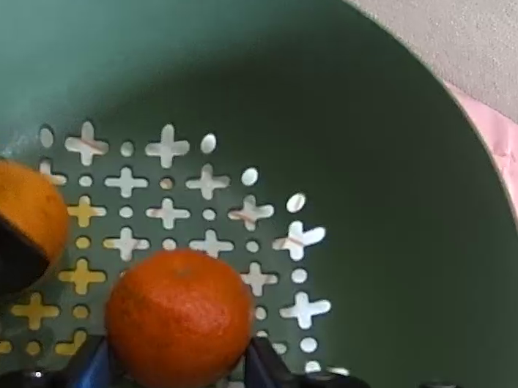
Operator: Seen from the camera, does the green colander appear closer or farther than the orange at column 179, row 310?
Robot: Farther.
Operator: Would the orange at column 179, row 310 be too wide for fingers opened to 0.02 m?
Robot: Yes.
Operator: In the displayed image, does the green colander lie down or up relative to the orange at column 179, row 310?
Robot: Up.
